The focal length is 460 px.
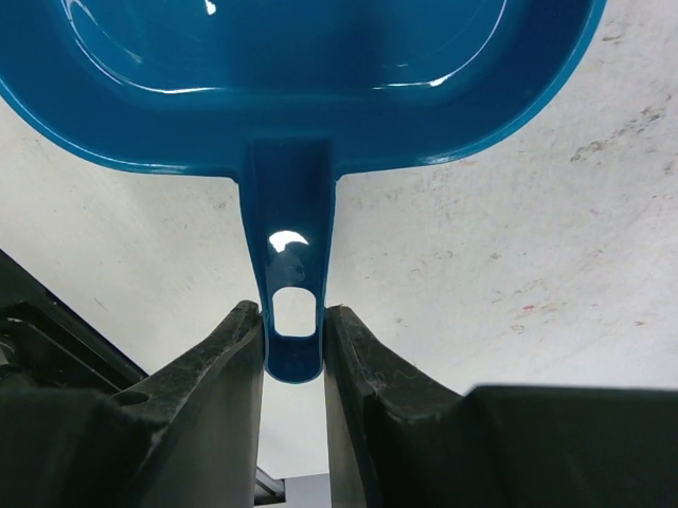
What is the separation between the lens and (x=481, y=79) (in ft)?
0.367

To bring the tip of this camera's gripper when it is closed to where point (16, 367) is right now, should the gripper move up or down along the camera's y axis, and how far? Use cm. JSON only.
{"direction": "down", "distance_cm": 4.6}

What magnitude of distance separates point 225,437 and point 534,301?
0.203 m

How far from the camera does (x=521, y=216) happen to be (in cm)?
19.0

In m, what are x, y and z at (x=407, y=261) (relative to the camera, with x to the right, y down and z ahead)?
(0.030, 0.003, 0.205)

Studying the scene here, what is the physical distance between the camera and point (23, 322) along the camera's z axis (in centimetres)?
20.9

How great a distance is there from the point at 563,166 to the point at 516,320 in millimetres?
107

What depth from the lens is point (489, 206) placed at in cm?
18.3

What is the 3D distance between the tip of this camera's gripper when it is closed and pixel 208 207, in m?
0.053

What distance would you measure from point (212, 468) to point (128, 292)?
0.522 ft

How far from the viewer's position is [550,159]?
0.167 metres

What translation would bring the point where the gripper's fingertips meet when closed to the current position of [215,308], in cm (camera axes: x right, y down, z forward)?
(-4.5, 0.8, 7.0)

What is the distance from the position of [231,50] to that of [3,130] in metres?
0.084

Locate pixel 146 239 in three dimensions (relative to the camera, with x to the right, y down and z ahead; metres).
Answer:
(-0.077, -0.006, 0.178)

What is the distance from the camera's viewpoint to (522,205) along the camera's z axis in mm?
185

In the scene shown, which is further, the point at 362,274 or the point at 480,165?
the point at 362,274

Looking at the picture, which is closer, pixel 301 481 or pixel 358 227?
pixel 358 227

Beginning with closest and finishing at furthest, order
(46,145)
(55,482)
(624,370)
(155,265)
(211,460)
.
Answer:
1. (55,482)
2. (211,460)
3. (46,145)
4. (155,265)
5. (624,370)

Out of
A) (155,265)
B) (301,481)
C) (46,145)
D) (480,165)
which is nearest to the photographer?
(46,145)

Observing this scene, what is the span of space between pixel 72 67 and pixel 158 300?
13.1 centimetres

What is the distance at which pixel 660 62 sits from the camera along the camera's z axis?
5.60 inches

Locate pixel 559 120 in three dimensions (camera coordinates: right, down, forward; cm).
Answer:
(7.2, -4.4, 15.5)

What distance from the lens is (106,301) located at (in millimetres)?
207

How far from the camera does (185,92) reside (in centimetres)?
11.0

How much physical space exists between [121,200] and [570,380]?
1.006 ft

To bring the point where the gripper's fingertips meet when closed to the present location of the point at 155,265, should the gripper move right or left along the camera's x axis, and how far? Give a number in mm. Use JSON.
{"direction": "left", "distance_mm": 63}

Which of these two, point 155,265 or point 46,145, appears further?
point 155,265
